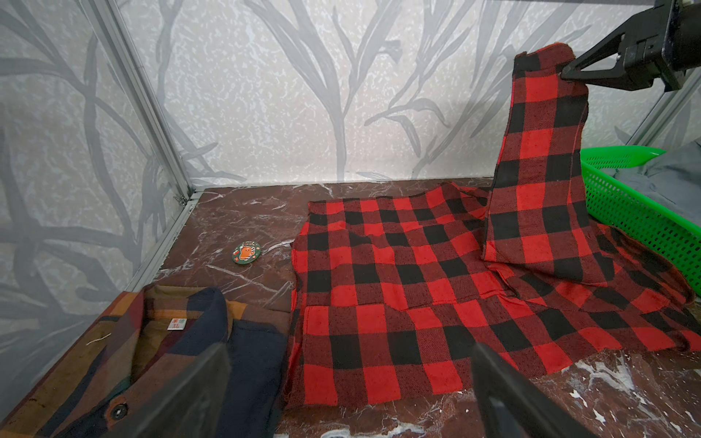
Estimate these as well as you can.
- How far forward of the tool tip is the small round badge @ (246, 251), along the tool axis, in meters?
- The small round badge @ (246, 251): 0.310 meters.
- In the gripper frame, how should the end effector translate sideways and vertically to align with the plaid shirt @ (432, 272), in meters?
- To line the gripper up with the plaid shirt @ (432, 272) in its own frame, it should move 0.147 meters to the right and 0.180 meters down.
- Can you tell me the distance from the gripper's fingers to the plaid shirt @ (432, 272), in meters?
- It measures 0.360 meters.
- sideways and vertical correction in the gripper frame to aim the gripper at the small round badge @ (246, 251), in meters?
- Move 0.179 meters to the left and 0.160 meters down.
